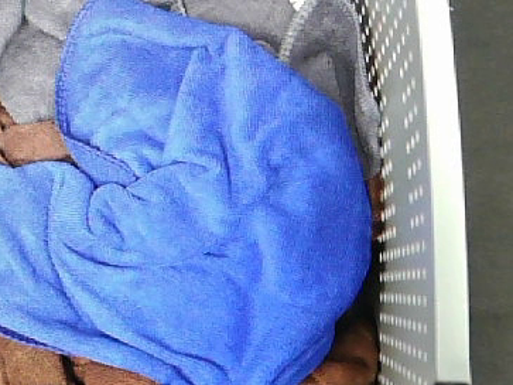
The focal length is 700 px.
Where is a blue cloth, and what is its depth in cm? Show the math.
Location: (195, 261)
Opposite edges: (71, 352), (208, 23)
Apparent size = sqrt((208 - 71)^2 + (352 - 23)^2) = 356 px
Actual size: about 16.9 cm
Depth = focal length * actual size / apparent size = 700 * 16.9 / 356 = 33.2 cm
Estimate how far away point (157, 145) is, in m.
0.334
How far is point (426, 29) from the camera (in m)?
0.246
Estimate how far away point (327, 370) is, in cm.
35.0
